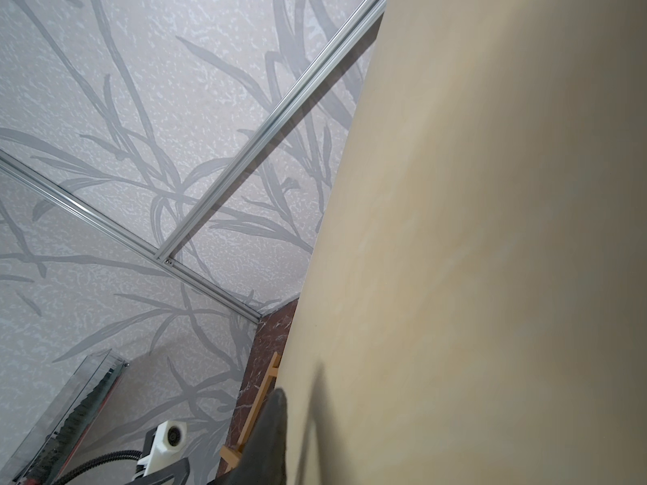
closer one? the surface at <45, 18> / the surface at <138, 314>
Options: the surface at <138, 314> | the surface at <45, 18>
the surface at <45, 18>
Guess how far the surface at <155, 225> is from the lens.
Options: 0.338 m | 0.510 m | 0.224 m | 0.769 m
0.769 m
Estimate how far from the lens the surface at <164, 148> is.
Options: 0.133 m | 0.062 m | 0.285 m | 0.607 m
0.607 m
